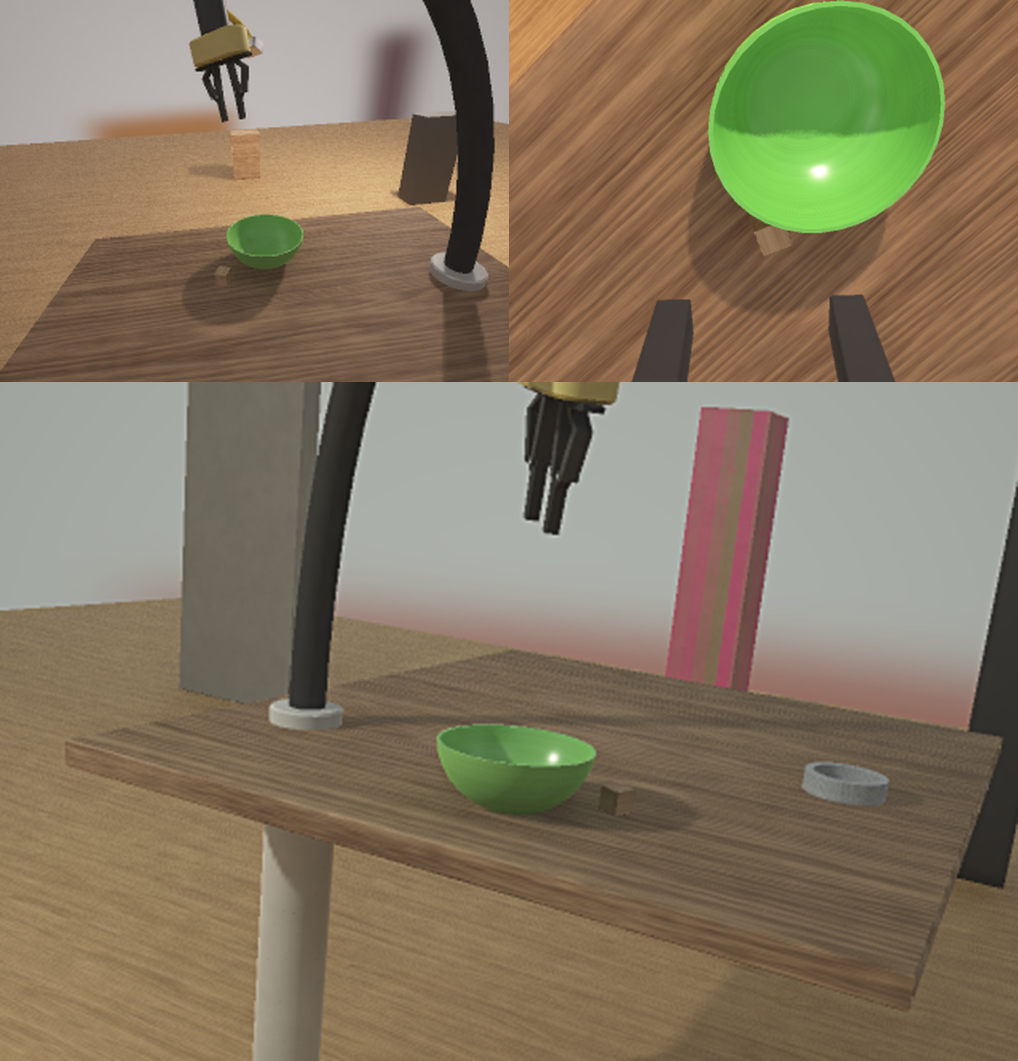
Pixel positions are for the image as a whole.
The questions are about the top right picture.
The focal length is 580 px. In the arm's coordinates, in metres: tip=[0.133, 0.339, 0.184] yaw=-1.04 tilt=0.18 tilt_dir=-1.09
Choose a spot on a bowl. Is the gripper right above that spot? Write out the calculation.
Bowl: pixel (826, 116)
Spot straight below the gripper: (682, 58)
Offset right in the picture: about 0.105 m
Offset up in the picture: about -0.051 m
Picture right, in the arm's axes = (cos(yaw), sin(yaw)) = (cos(-1.04), sin(-1.04)) = (0.506, -0.862)
Picture up, in the arm's axes = (-sin(yaw), cos(yaw)) = (0.862, 0.506)
Move = offset right * picture right + offset up * picture up = 0.105 * (0.506, -0.862) + (-0.051) * (0.862, 0.506) = (0.009, -0.116) m
New position = tip + move = (0.133, 0.339) + (0.009, -0.116) = (0.142, 0.223) m
Length of the move = sqrt(0.009^2 + (-0.116)^2) = 0.116 m
Lined up (within 0.02 m)? 0.116 >= 0.02, so no
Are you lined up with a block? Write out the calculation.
Block: pixel (769, 237)
Spot straight below the gripper: (682, 58)
Offset right in the picture: about 0.055 m
Offset up in the picture: about -0.139 m
Picture right, in the arm's axes = (cos(yaw), sin(yaw)) = (cos(-1.04), sin(-1.04)) = (0.506, -0.862)
Picture up, in the arm's axes = (-sin(yaw), cos(yaw)) = (0.862, 0.506)
Move = offset right * picture right + offset up * picture up = 0.055 * (0.506, -0.862) + (-0.139) * (0.862, 0.506) = (-0.092, -0.118) m
New position = tip + move = (0.133, 0.339) + (-0.092, -0.118) = (0.041, 0.221) m
Length of the move = sqrt((-0.092)^2 + (-0.118)^2) = 0.150 m
Lined up (within 0.02 m)? 0.150 >= 0.02, so no
